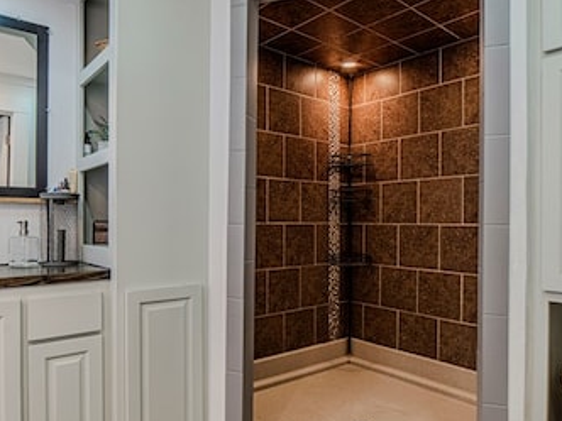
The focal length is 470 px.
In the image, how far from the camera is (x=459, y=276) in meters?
3.12

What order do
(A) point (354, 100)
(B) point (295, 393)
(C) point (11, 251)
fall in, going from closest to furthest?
1. (C) point (11, 251)
2. (B) point (295, 393)
3. (A) point (354, 100)

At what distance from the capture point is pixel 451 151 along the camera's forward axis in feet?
10.4

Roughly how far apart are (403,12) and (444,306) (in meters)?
1.86

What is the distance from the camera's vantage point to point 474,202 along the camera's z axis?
305cm

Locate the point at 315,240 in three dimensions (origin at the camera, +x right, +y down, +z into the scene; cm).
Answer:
(26, 23, 356)

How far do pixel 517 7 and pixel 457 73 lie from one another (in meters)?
1.49

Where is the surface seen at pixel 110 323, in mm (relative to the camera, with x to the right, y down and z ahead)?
(-691, 461, 1884)

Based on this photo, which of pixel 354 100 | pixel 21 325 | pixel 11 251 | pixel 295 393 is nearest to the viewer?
pixel 21 325

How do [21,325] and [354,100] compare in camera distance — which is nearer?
[21,325]

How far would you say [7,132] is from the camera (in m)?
2.15

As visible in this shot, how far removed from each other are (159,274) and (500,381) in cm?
138

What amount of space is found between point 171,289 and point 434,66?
236cm

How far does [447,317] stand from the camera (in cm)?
316

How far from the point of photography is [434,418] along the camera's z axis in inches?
105

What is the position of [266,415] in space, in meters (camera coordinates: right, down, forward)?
(-0.09, 1.17, 2.67)

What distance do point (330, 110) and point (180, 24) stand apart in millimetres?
1810

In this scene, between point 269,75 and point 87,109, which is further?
point 269,75

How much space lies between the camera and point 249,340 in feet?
6.80

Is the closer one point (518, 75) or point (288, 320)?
point (518, 75)

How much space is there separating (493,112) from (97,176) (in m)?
1.79

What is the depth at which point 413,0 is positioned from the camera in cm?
249

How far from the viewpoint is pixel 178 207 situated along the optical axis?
6.75 feet
